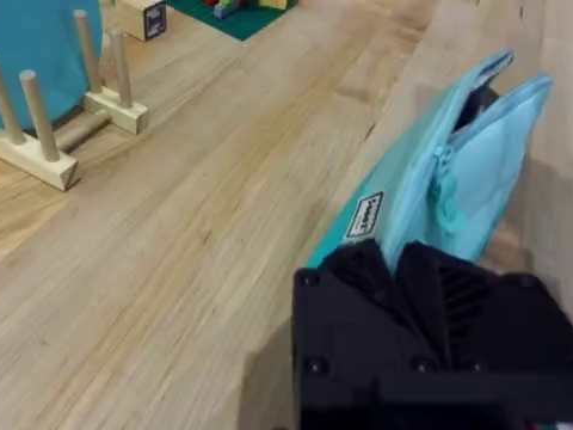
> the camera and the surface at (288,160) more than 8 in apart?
Yes.
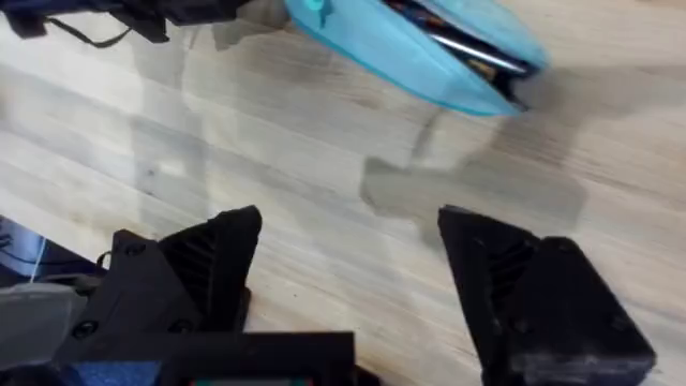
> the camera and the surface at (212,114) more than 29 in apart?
No.
